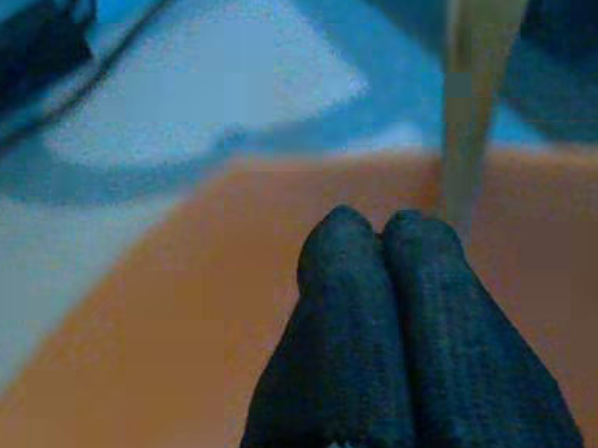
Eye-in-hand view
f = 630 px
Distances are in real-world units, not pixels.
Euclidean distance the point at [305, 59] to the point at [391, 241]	9 in.
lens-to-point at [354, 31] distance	12 in.
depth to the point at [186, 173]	11 in.
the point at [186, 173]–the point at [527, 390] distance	9 in.
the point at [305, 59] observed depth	12 in.
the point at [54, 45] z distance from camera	13 in.
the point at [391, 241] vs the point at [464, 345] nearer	The point at [464, 345].
